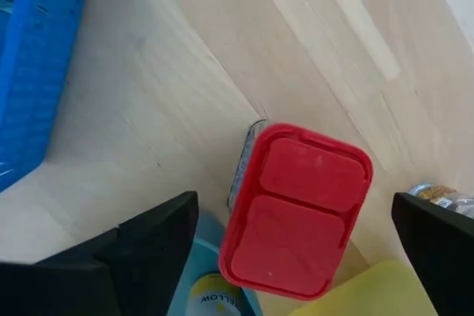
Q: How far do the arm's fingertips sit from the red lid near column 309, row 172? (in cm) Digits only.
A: 1.4
